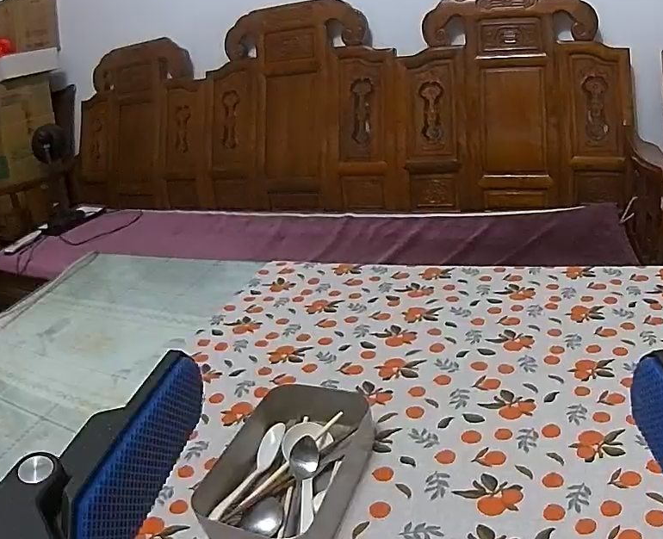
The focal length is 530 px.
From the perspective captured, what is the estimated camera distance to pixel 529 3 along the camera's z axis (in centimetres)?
131.1

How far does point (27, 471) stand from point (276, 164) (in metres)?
1.711

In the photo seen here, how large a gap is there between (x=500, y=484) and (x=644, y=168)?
2.764 feet

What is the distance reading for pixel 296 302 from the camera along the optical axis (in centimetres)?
90.2

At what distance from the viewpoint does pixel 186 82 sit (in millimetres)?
1835

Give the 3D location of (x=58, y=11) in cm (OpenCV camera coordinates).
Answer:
(-132.0, -112.4, 201.5)

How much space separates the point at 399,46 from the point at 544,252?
0.813 meters

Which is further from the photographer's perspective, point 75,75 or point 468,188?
point 75,75

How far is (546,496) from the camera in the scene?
44.7 centimetres

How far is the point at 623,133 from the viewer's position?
129.7 centimetres

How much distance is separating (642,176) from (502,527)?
3.104 feet

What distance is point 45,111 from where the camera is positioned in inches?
78.97

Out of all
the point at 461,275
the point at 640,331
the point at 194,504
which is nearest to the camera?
the point at 194,504

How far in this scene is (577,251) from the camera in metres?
1.128

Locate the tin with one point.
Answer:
(246, 526)

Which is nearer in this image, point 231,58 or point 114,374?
point 114,374

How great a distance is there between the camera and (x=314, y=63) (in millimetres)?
1619

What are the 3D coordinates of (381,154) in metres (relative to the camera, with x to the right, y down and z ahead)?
(0.151, -0.350, 1.591)
